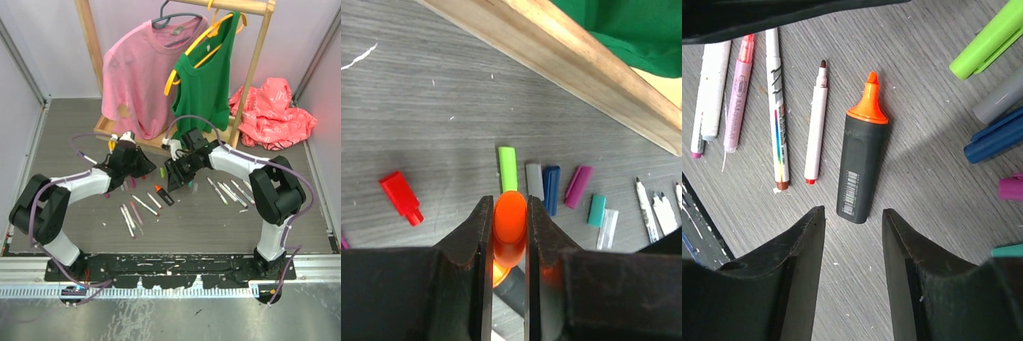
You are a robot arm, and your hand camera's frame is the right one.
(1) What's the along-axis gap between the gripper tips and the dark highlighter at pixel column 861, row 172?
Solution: 4 cm.
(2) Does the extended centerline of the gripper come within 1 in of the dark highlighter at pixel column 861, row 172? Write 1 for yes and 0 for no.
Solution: 1
